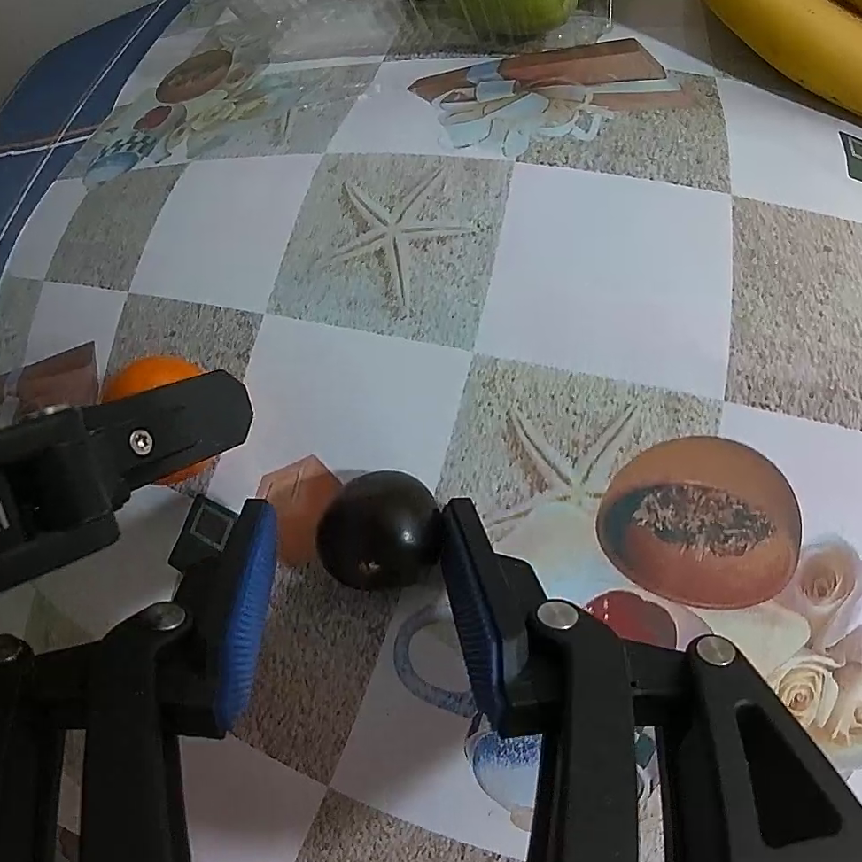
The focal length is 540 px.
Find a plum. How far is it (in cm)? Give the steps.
Location: (378, 542)
Edges: (378, 471), (378, 590)
Span in pixels = 590 - 471 = 119 px
Actual span ≈ 2.7 cm
Distance = focal length × actual span / span in pixels = 540 × 2.7 / 119 = 12.3 cm
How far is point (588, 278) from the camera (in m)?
0.131
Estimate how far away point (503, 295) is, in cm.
13.9
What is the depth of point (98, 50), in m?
0.342
